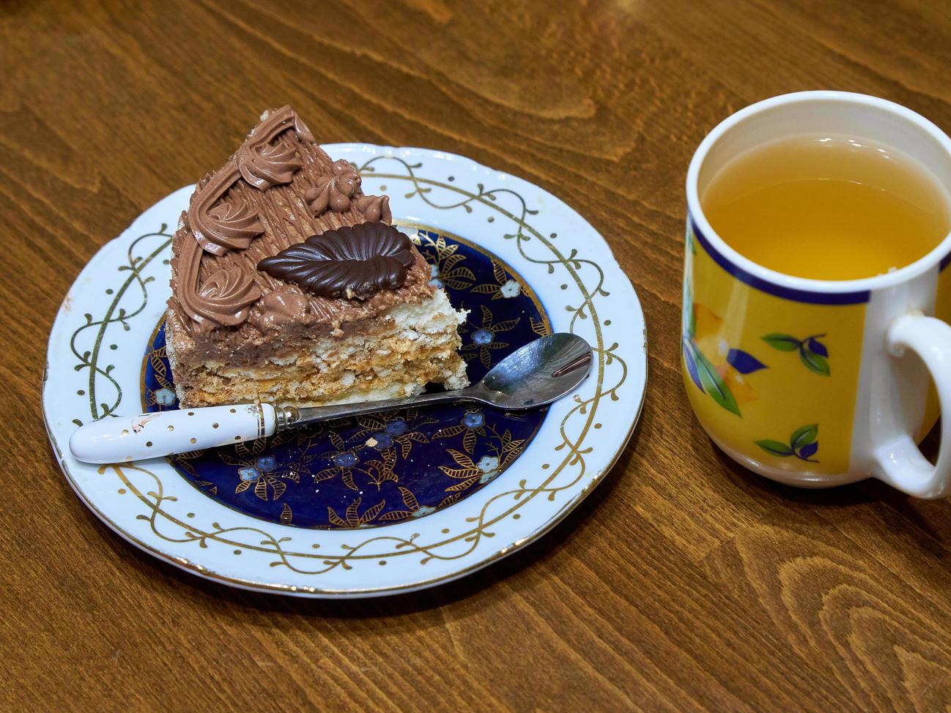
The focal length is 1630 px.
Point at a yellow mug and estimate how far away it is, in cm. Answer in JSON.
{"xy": [832, 333], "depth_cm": 42.5}
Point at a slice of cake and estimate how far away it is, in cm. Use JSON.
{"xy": [301, 285], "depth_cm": 50.6}
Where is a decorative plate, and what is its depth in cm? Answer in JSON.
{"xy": [373, 460], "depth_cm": 49.8}
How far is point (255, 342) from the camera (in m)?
0.508
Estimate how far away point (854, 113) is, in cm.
46.4
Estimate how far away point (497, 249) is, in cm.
54.8
